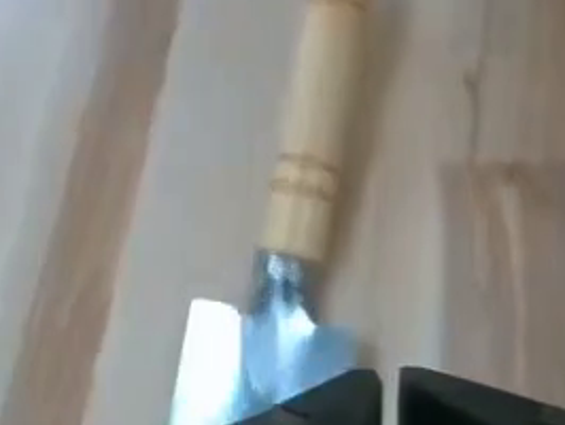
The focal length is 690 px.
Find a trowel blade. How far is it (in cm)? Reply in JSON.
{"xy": [260, 353], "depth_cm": 17.8}
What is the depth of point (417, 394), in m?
0.093
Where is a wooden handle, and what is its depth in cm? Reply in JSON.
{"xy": [319, 105], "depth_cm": 17.9}
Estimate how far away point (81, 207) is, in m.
0.214
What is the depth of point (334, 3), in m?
0.182
